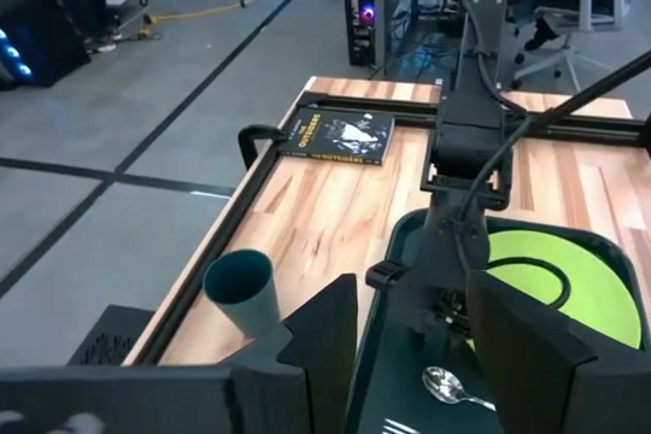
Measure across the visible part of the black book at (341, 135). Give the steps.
True size: about 20.8 cm
Opposite edges: (290, 130), (388, 140)
Size in pixels = sqrt((388 - 290)^2 + (140 - 130)^2) = 99 px
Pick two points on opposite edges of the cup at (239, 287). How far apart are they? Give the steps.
True size: about 11.3 cm
Opposite edges: (234, 251), (247, 336)
Size in pixels = sqrt((247 - 234)^2 + (336 - 251)^2) = 86 px
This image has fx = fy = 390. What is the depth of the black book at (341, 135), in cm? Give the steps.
Depth = focal length * true size / size in pixels = 390 * 20.8 / 99 = 81.9 cm
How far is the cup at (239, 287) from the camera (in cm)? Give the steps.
Depth = focal length * true size / size in pixels = 390 * 11.3 / 86 = 51.2 cm
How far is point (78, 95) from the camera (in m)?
2.69
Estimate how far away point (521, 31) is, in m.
2.66
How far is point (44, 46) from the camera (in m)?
2.68
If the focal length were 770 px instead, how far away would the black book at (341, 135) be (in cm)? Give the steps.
Depth = focal length * true size / size in pixels = 770 * 20.8 / 99 = 161.8 cm
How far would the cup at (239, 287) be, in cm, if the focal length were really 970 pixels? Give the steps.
Depth = focal length * true size / size in pixels = 970 * 11.3 / 86 = 127.5 cm
